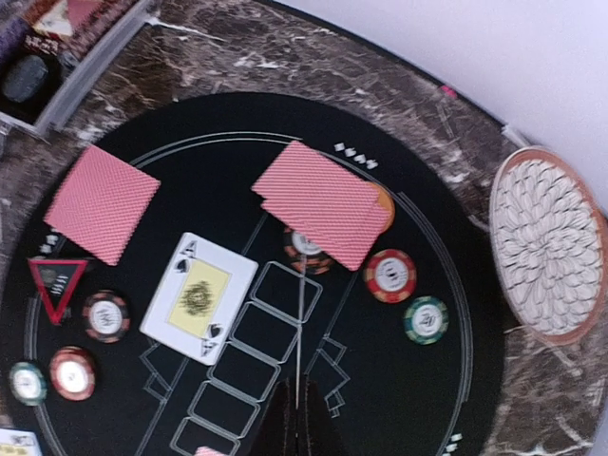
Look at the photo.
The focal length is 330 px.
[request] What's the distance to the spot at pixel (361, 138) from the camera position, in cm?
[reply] About 28.9 cm.
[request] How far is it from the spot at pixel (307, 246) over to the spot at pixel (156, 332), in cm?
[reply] 13.8 cm or so.
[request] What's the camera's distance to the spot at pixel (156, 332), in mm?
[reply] I'd say 230 mm.
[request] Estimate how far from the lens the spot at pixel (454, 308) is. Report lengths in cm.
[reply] Roughly 25.9 cm.
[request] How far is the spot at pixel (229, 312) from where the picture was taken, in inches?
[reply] Roughly 9.5 in.
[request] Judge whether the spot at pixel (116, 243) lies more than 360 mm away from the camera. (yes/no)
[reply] no
